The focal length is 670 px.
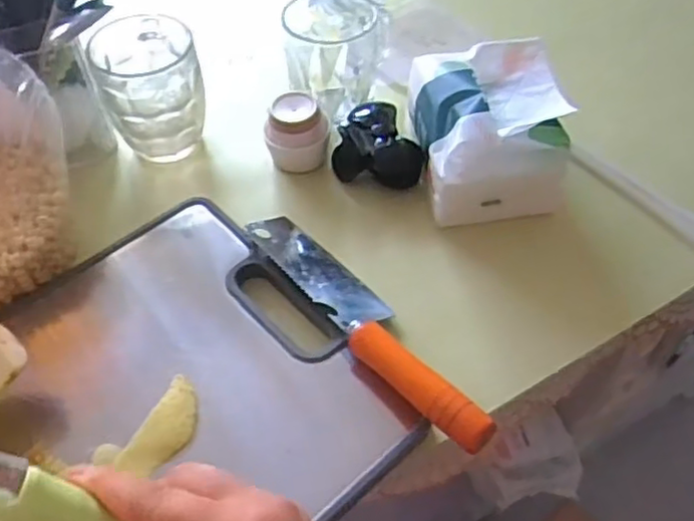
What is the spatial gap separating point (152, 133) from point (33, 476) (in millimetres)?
304

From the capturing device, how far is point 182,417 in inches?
15.26

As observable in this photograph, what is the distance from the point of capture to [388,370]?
0.384 metres

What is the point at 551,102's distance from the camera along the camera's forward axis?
47.2 centimetres

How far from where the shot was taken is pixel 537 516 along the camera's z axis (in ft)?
2.258

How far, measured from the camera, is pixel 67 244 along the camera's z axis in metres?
0.454

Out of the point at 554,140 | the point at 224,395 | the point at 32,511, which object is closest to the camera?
the point at 32,511

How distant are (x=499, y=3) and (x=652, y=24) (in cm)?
14.8

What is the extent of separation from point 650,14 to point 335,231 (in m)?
0.397

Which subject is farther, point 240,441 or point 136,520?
point 240,441

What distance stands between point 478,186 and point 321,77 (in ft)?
0.641

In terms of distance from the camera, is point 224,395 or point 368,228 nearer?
point 368,228

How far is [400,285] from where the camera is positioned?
0.460 m

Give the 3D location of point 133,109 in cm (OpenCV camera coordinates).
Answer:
(-15.4, -10.9, 48.9)

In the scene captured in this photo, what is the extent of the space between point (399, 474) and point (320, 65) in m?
0.347

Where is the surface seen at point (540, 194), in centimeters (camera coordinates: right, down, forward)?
(14.0, -4.8, 48.4)

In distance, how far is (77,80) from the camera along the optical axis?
0.522 m

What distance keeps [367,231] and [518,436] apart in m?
0.355

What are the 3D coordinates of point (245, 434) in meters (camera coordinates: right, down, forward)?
(-0.097, 0.166, 0.645)

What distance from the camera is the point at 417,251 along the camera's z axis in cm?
47.6

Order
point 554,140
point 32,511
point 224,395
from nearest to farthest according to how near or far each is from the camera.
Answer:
point 32,511 → point 554,140 → point 224,395

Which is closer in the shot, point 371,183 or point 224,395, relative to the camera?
point 371,183

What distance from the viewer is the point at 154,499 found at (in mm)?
284
